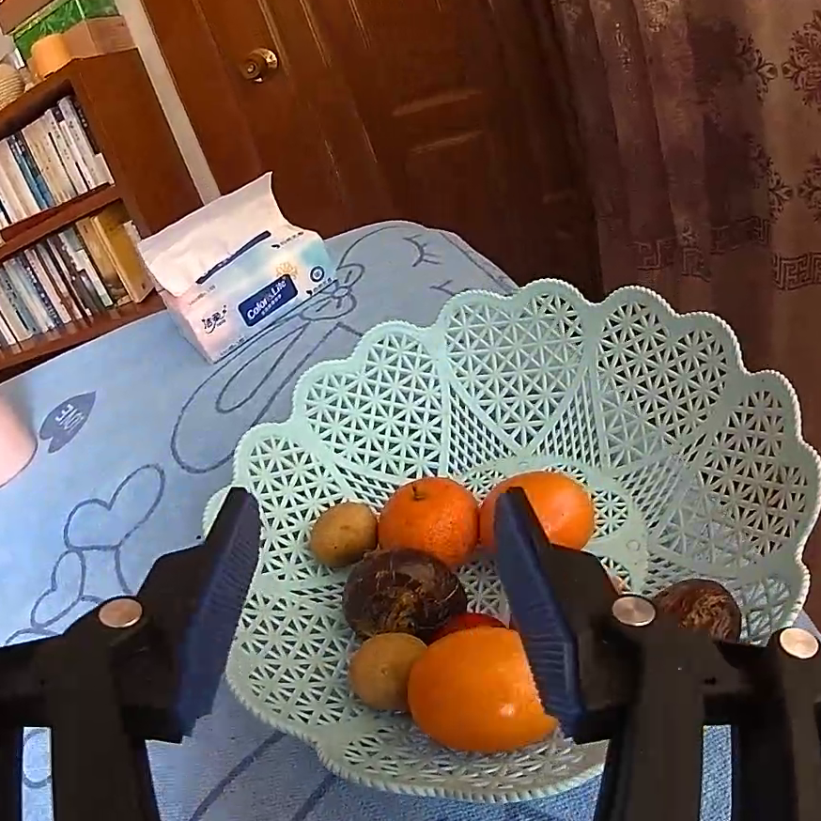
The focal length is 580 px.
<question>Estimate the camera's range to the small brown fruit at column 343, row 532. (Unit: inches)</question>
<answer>Approximately 8.3 in.</answer>
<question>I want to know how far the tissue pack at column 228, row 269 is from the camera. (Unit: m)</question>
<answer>0.434 m.</answer>
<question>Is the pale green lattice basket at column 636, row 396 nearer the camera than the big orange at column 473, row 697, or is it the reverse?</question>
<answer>The big orange is the nearer one.</answer>
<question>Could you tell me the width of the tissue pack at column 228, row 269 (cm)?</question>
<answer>I'd put it at 12.1 cm.</answer>
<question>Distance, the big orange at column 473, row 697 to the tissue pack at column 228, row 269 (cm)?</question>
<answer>Best guess: 37.0 cm.</answer>
